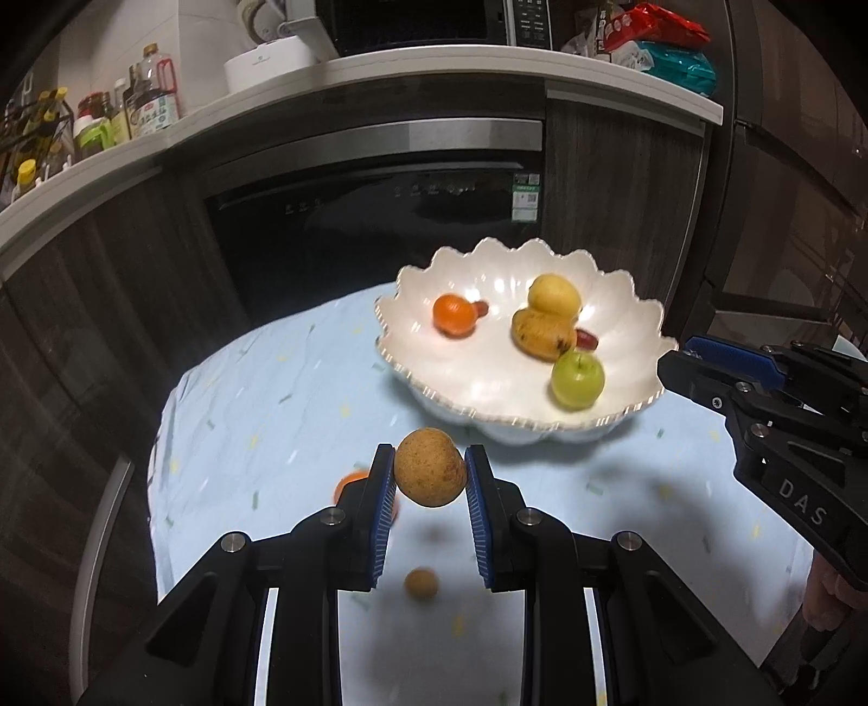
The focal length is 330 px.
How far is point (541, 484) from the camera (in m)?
0.24
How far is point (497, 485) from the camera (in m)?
0.09
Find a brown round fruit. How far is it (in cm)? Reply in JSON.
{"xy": [429, 464], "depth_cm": 10.5}
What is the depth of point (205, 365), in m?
0.36
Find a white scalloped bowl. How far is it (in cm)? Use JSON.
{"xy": [477, 378], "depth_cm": 31.1}
